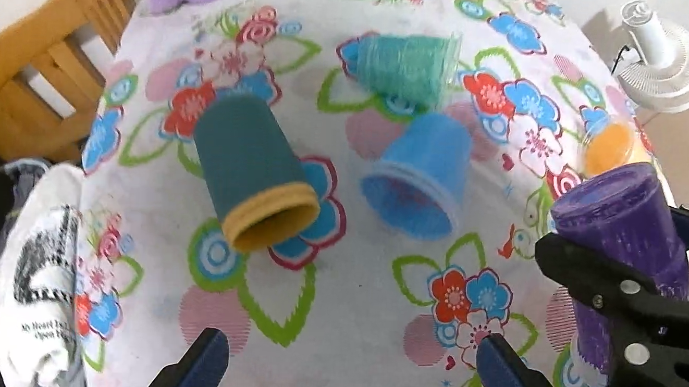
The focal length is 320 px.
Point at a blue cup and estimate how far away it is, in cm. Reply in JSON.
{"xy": [420, 176], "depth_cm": 17.4}
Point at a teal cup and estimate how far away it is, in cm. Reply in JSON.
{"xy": [407, 69], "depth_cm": 22.5}
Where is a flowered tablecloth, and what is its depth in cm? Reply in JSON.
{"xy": [347, 322], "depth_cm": 22.5}
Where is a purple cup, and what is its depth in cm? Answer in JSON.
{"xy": [618, 233], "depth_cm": 8.6}
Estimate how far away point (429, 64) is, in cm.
21.6
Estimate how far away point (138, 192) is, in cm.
24.3
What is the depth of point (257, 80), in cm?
27.7
